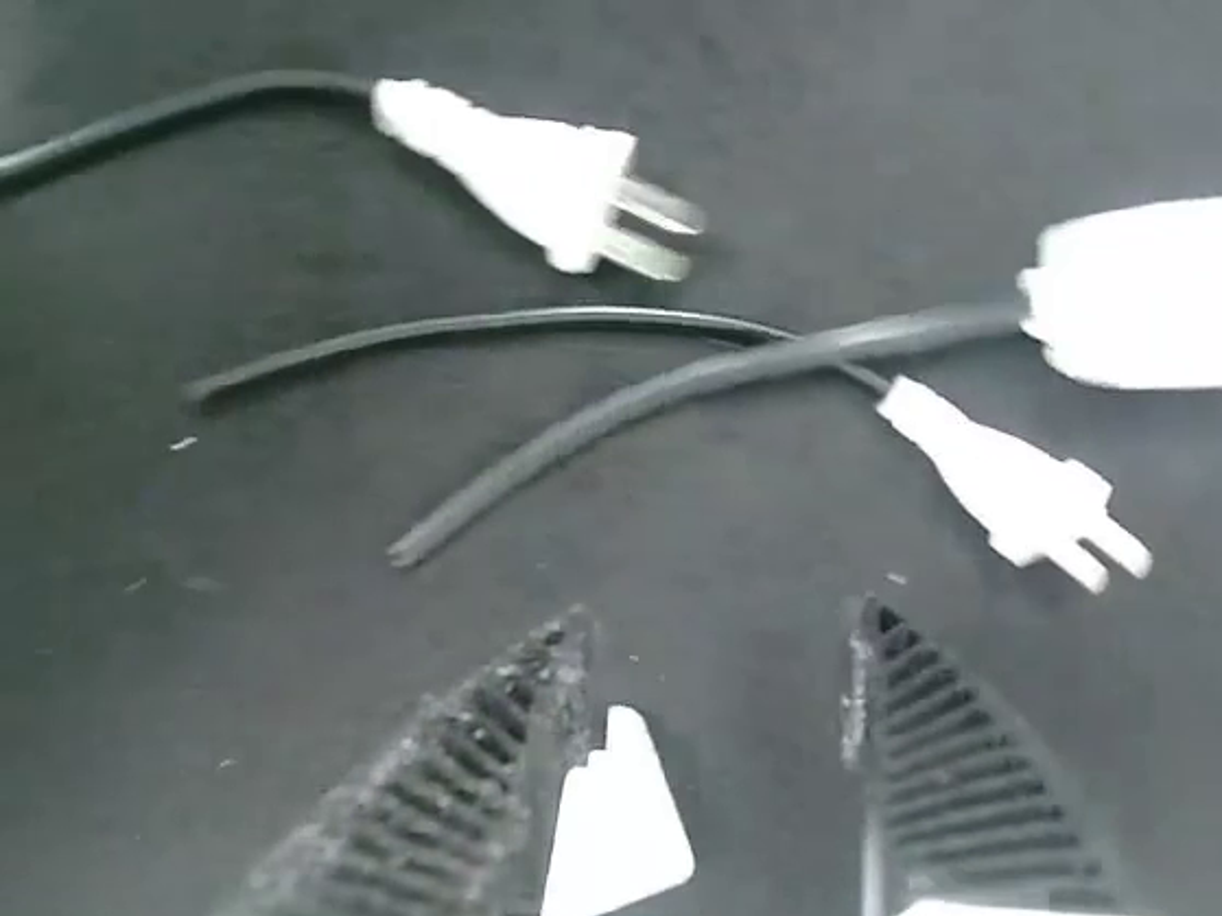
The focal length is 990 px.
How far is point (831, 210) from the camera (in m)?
0.19
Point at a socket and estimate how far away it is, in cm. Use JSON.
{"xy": [1192, 291], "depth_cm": 17.9}
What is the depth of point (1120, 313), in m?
0.18
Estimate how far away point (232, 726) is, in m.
0.18
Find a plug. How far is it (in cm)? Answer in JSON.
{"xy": [1011, 492], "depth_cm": 18.4}
